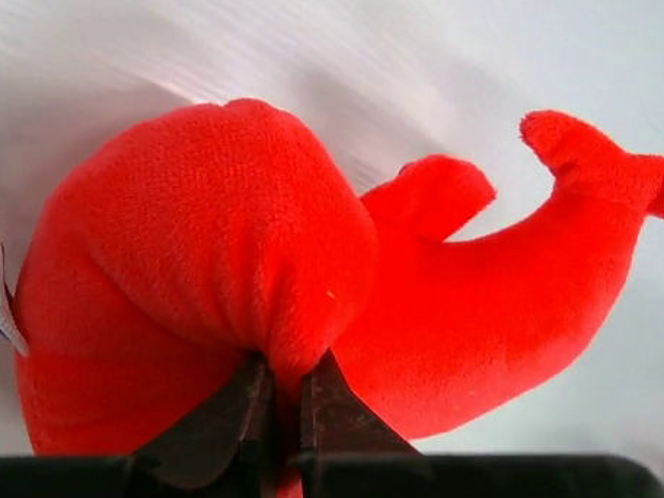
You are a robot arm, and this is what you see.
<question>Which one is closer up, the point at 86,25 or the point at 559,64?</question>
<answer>the point at 86,25</answer>
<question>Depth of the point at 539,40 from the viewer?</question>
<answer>27.6 centimeters</answer>
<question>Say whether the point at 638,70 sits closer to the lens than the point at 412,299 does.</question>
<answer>nope</answer>
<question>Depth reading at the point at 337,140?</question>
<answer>22.3 centimeters</answer>
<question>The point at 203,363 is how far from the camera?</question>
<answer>13.1 centimeters</answer>
